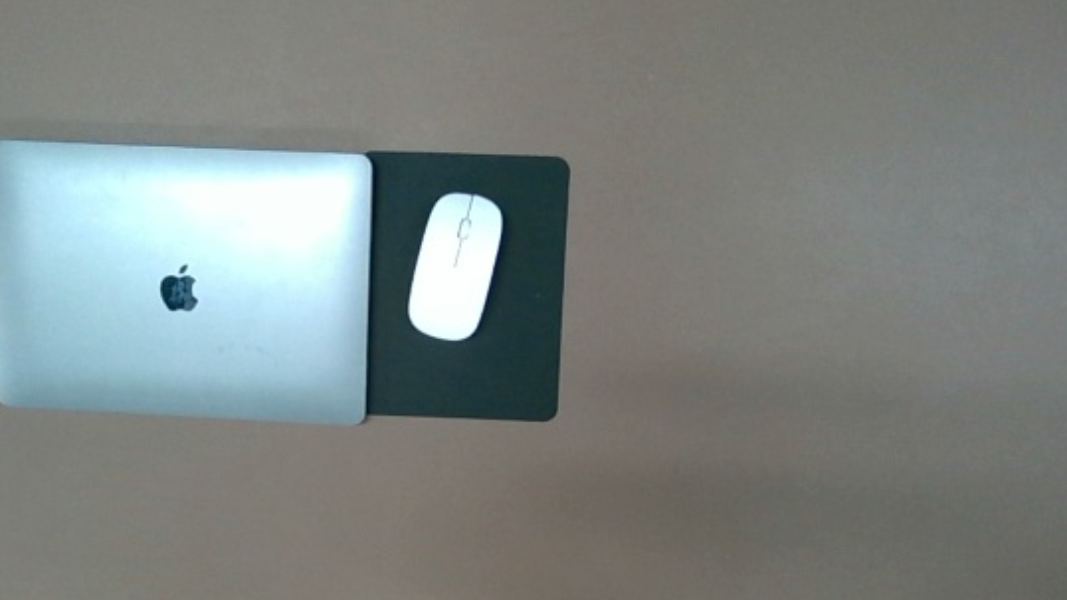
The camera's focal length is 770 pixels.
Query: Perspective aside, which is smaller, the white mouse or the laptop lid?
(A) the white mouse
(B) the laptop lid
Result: A
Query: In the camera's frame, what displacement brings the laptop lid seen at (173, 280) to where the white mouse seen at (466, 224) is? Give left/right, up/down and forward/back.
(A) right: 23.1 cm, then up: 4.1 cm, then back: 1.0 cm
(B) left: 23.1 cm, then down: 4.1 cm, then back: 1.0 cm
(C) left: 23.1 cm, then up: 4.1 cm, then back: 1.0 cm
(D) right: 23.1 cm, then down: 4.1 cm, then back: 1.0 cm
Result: A
